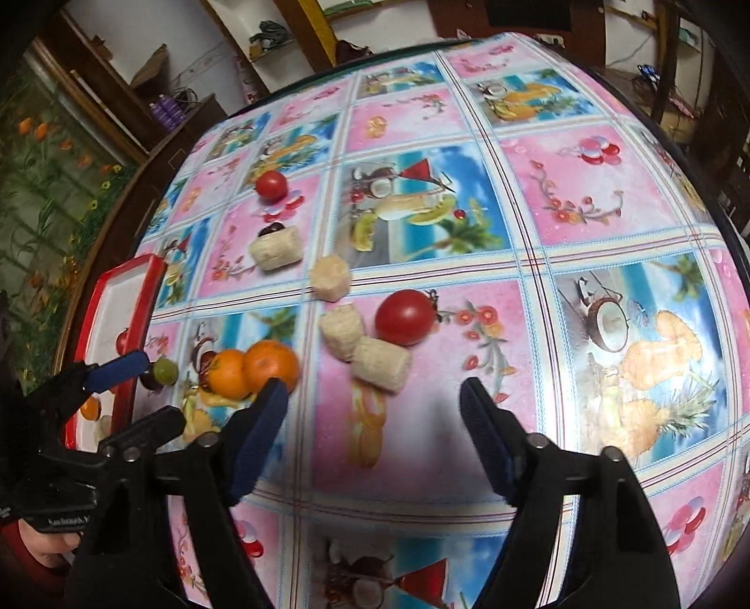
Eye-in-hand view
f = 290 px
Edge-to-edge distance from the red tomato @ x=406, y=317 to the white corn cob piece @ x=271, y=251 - 8.9cm
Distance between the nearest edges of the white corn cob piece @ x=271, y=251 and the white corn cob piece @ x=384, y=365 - 9.4cm
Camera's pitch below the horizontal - 59 degrees
